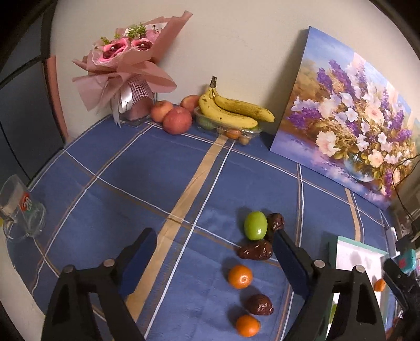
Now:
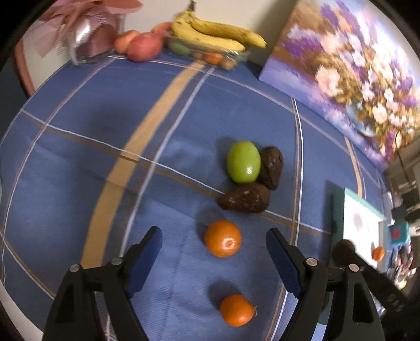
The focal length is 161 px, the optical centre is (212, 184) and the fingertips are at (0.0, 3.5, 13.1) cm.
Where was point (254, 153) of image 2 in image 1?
[263, 220]
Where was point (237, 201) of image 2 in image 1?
[250, 252]
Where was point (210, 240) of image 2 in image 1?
[231, 278]
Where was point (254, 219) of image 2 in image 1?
[262, 264]
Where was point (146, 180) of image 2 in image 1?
[188, 236]
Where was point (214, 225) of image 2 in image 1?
[234, 268]
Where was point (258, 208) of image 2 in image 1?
[264, 257]
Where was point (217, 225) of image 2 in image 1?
[236, 268]
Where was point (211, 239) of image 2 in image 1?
[232, 277]
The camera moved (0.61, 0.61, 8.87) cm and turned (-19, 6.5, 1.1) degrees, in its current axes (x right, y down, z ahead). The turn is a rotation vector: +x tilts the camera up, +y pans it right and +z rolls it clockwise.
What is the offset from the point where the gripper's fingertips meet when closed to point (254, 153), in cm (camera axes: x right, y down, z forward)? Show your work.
Match in image 1: (263, 220)
Lens distortion: too large to triangulate
Depth ≈ 17.6 cm
Right of the camera ≈ 4.7 cm
Down from the camera ≈ -3.5 cm
Offset = (right, down, depth) − fingertips = (4.7, -3.5, 17.6) − (0.0, 3.5, 13.1) = (4.7, -7.0, 4.5) cm
If I closed now, would that point be between the fingertips? no
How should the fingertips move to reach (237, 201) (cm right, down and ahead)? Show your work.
Match in image 1: (250, 252)
Lens distortion: small
Without the rotation = (250, 252) rotated by (19, -6.5, -1.1) degrees = (230, 194)
Parallax in x = 230 − 237 = -7 px, too small to triangulate
Depth ≈ 16.5 cm
Right of the camera = (x − centre x) × depth ÷ focal length = (237 − 212) × 16.5 ÷ 161 = 2.6 cm
Down from the camera = (y − centre y) × depth ÷ focal length = (201 − 184) × 16.5 ÷ 161 = 1.7 cm
Offset = (right, down, depth) − fingertips = (2.6, 1.7, 16.5) − (0.0, 3.5, 13.1) = (2.6, -1.8, 3.4) cm
If I closed now, would that point be between the fingertips? no
